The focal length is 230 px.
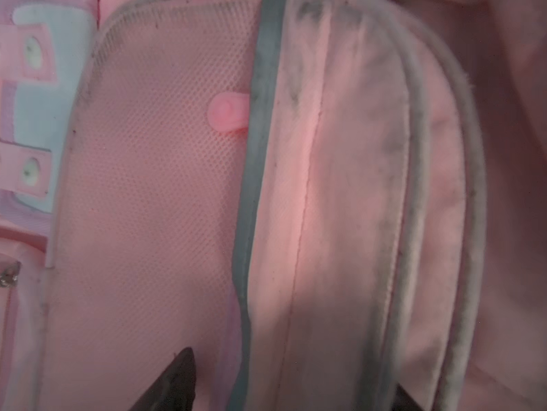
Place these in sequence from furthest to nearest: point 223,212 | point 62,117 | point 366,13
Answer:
point 62,117 → point 223,212 → point 366,13

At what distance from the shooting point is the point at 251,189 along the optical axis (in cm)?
7.3

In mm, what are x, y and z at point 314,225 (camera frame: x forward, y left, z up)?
(74, -13, -7)

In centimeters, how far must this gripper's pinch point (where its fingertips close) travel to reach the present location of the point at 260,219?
5.6

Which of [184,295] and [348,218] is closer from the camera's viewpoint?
[348,218]

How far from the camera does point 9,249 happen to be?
5.04 inches

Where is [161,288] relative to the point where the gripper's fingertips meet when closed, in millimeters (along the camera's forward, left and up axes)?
(5, 46, 25)

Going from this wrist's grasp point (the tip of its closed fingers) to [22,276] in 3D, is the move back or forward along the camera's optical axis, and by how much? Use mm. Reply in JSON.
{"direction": "forward", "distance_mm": 36}

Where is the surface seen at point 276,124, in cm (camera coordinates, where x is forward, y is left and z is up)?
(7.1, -0.1, 2.2)

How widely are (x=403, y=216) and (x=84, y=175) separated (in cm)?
13.2

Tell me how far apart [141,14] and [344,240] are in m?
0.12

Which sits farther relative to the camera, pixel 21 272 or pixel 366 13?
pixel 21 272

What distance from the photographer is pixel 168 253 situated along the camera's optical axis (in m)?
0.10

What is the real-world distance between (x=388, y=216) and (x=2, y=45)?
212 millimetres

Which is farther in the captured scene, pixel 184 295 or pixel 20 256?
pixel 20 256

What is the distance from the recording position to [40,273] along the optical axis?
12.2 cm

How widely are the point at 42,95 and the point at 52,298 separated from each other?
0.10 metres

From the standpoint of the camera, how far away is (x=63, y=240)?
0.358 ft

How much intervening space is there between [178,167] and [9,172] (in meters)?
0.12

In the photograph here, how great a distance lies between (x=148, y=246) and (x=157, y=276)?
13 millimetres

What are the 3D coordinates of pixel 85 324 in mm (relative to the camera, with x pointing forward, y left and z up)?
(103, 88, -52)

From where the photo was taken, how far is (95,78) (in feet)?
0.36

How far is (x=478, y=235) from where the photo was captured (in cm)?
6.8

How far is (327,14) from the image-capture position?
70 millimetres

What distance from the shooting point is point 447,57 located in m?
0.07

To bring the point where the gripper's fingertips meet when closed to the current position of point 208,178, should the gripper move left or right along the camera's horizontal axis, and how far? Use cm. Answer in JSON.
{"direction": "left", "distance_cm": 2.4}

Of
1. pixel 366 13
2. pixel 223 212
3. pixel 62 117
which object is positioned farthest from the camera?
pixel 62 117
